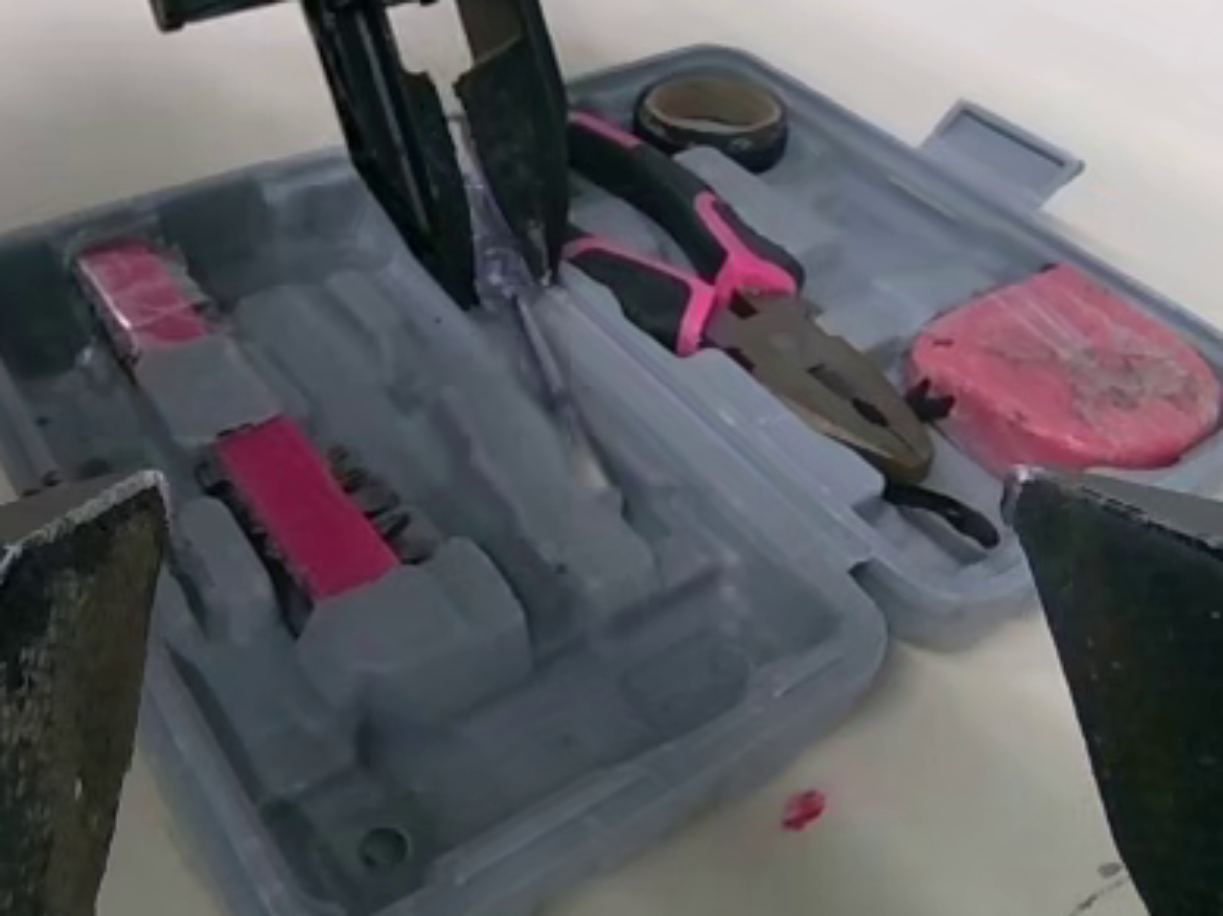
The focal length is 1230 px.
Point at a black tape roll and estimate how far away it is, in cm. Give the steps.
Location: (732, 114)
Opposite edges: (640, 100), (787, 133)
Apparent span = √((787 − 640)² + (133 − 100)²) = 151 px
Physical span ≈ 4.2 cm
Distance from the camera = focal length × physical span ÷ apparent span = 1230 × 4.2 ÷ 151 = 34.2 cm
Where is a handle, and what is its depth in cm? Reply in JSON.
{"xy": [725, 249], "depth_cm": 29.5}
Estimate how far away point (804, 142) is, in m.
0.35
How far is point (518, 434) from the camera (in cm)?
25.5
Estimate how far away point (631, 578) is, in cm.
23.3
